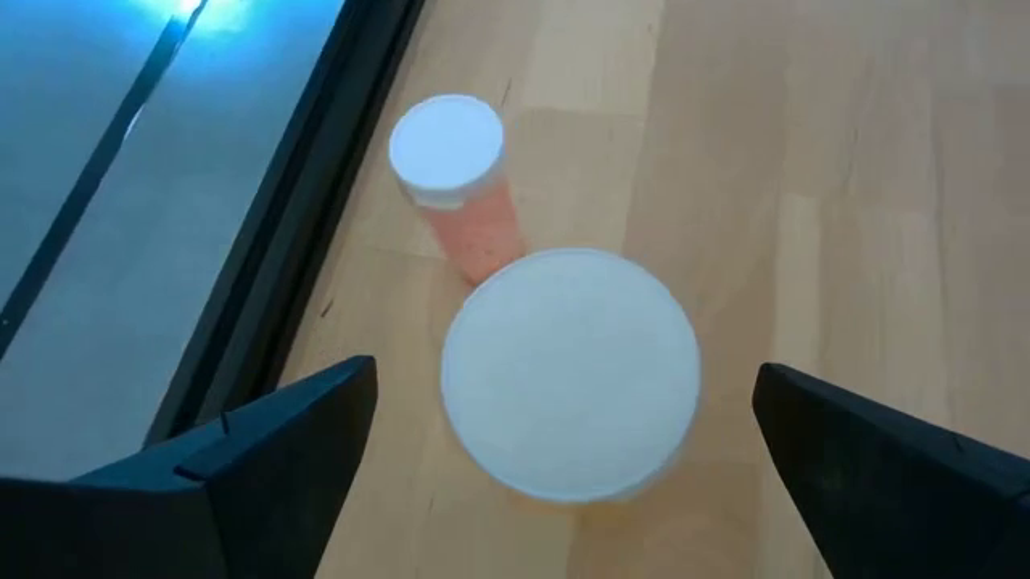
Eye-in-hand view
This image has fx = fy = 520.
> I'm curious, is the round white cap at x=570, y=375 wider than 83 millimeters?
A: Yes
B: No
B
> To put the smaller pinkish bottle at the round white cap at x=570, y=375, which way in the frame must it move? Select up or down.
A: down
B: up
A
